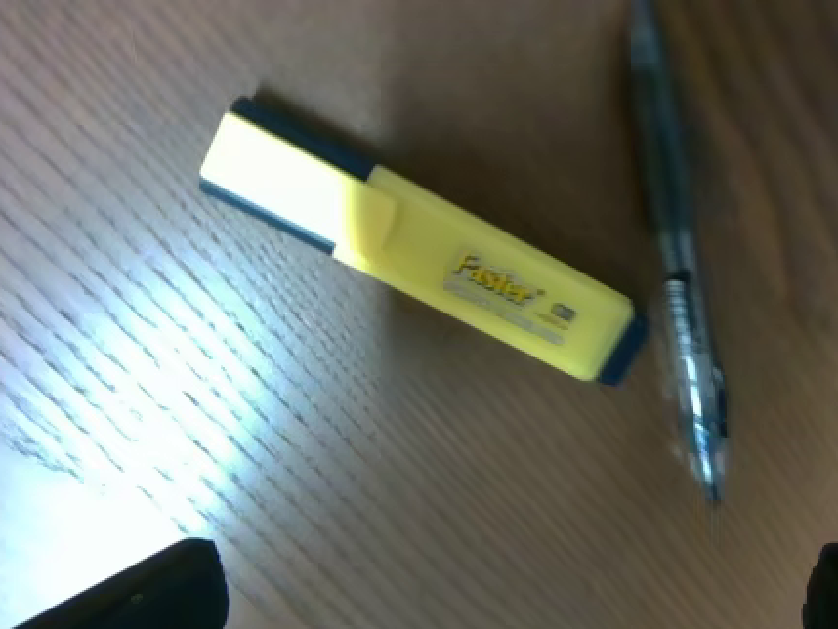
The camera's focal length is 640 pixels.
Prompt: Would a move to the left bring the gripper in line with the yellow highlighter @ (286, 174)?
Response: Yes.

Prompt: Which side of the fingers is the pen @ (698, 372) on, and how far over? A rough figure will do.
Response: Right 2 inches.

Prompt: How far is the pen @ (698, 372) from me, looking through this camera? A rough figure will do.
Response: ~7 inches.

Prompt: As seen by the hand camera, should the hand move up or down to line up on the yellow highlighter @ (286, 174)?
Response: Up.

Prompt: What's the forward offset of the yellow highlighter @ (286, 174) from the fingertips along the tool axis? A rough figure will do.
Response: ~3 inches.

